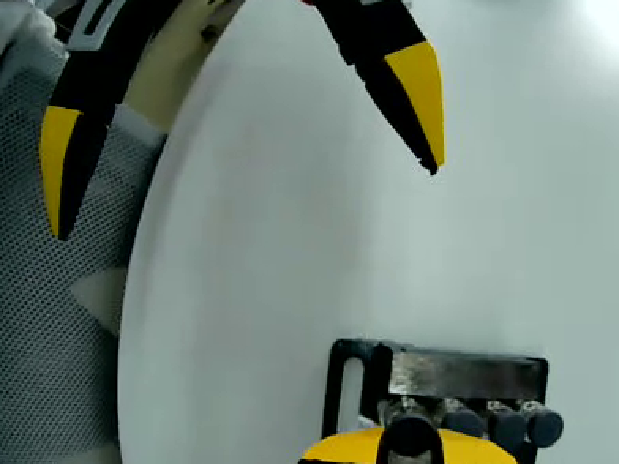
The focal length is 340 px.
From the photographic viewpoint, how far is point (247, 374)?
0.607ft

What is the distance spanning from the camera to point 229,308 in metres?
0.198

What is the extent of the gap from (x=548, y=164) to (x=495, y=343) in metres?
0.146

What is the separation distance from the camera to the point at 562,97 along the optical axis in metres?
0.225

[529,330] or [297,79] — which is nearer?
[529,330]

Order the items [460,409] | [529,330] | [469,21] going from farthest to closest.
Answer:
[469,21] > [529,330] > [460,409]

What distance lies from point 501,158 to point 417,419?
190 millimetres

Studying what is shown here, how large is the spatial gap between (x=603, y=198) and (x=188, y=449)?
362 millimetres

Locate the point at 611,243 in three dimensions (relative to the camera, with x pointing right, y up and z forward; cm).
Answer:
(22.9, -0.2, 18.0)

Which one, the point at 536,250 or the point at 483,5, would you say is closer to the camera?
the point at 536,250

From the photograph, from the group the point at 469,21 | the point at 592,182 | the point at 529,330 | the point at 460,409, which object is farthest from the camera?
the point at 469,21

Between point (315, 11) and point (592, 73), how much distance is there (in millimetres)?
296

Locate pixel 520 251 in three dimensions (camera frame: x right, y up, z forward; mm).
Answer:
(137, -11, 188)

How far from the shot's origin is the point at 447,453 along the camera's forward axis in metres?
0.074

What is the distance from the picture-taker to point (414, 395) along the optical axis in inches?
5.21

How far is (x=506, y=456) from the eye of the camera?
0.064m

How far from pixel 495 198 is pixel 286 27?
0.235 meters

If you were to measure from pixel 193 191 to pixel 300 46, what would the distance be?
0.489 feet

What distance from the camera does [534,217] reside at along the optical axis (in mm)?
194

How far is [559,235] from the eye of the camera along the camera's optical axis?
0.188 m

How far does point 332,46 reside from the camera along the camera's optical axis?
0.838 feet

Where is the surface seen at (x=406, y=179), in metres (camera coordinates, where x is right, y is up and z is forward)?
(0.062, 0.035, 0.211)

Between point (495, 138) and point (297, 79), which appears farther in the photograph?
point (297, 79)
